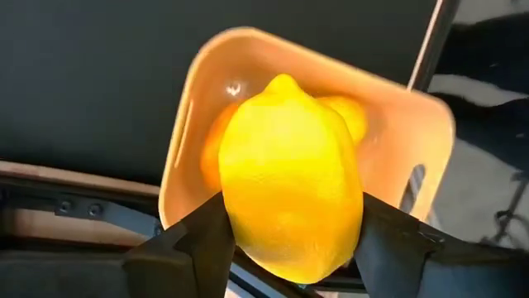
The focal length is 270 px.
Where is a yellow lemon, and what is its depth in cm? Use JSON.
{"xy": [289, 170], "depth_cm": 8.1}
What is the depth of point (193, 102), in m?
0.17
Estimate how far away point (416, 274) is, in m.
0.06
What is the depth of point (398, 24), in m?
0.27
